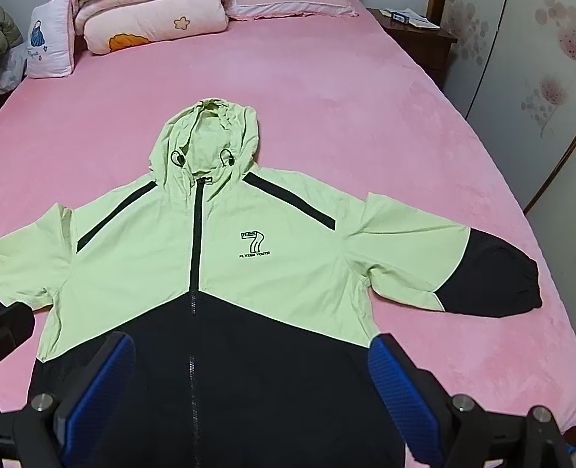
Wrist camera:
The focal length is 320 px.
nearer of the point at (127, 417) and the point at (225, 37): The point at (127, 417).
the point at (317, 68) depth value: 37.5 in.
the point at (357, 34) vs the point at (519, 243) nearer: The point at (519, 243).
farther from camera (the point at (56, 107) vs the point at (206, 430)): The point at (56, 107).
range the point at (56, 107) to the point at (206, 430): 45.1 in.
